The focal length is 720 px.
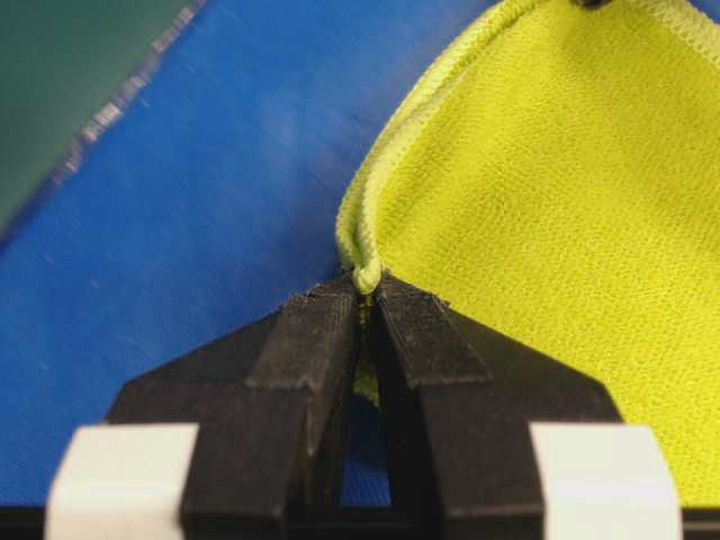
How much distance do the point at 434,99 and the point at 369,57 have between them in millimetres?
45

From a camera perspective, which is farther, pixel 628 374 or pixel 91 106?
pixel 91 106

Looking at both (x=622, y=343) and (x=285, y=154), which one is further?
(x=285, y=154)

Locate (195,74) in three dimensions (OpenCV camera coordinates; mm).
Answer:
(-46, -58, 217)

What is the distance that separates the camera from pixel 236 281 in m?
0.19

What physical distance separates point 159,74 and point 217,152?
1.36 inches

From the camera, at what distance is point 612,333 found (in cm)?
17.5

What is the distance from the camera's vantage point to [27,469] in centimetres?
16.7

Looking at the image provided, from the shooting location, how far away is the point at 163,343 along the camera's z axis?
0.591ft

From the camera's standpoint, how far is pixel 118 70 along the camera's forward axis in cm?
21.7

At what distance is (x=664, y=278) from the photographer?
17.7cm

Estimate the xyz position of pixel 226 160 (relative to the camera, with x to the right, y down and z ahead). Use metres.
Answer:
(-0.034, -0.030, 0.204)

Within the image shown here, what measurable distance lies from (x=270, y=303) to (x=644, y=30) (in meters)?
0.12

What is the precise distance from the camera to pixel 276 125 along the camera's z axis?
209 millimetres

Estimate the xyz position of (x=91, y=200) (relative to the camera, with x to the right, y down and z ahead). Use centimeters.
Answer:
(-7.1, -1.8, 19.8)

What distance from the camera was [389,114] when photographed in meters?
0.21

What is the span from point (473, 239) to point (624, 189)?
4.1 cm

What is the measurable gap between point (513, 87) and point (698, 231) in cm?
5.9

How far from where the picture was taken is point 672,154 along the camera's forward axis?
7.19 inches
